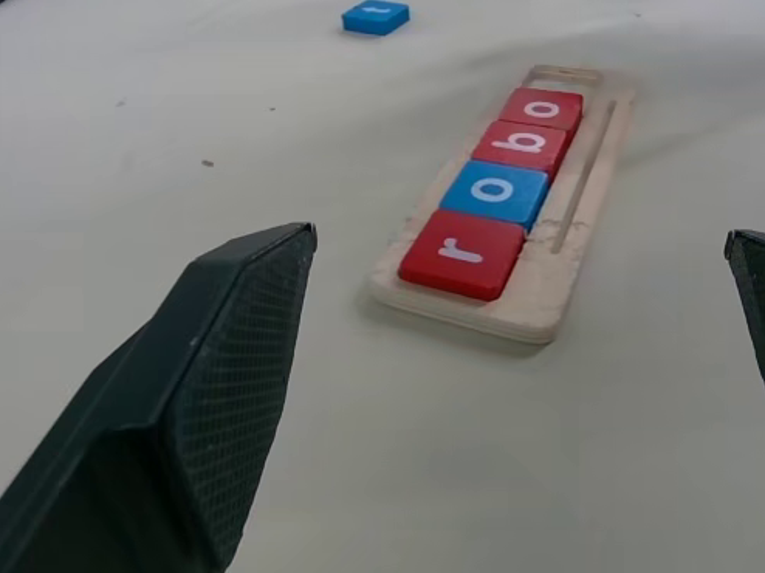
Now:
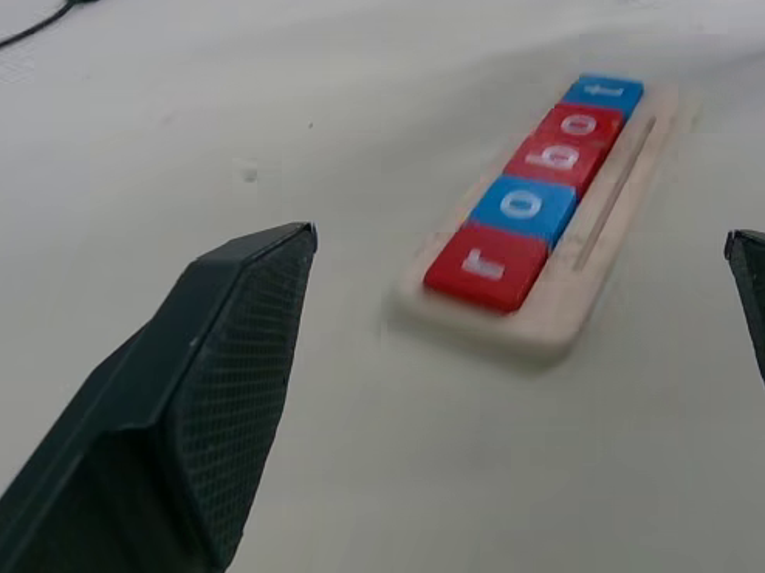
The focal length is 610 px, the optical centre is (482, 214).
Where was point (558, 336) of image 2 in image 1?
[541, 322]
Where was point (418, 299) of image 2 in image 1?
[396, 288]
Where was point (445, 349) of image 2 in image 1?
[421, 337]
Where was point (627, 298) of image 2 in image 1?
[609, 283]
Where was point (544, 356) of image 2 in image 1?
[525, 344]
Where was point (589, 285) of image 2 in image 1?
[570, 270]
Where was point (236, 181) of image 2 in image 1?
[196, 168]
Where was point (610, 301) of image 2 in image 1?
[592, 286]
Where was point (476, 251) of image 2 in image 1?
[451, 238]
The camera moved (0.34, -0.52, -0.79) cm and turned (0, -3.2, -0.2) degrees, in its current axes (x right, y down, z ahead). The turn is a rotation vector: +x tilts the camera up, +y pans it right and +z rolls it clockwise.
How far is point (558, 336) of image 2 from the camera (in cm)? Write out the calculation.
Match in image 1: (541, 322)
Lens distortion: small
With the camera's turn undone = (541, 322) rotated by (0, 3.2, 0.2) degrees = (575, 323)
Shift in x = 575 - 558 = 17 px
Pixels from centre = 575 - 482 = 93 px
Depth = (focal length · move right - pixels from centre · move ahead) / shift = (610 · 0.34 - 93 · (-0.79)) / 17 = (207.4 - (-73.47)) / 17 = 280.87 / 17 = 16.5 cm
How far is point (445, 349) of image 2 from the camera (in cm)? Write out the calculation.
Match in image 1: (421, 337)
Lens distortion: small
With the camera's turn undone = (421, 337) rotated by (0, 3.2, 0.2) degrees = (455, 336)
Shift in y = 336 - 349 = -13 px
Pixels from centre = 336 - 214 = 122 px
Depth = (focal length · move down - pixels from centre · move ahead) / shift = (610 · (-0.52) - 122 · (-0.79)) / (-13) = (-317.2 - (-96.38)) / (-13) = -220.82 / (-13) = 17.0 cm
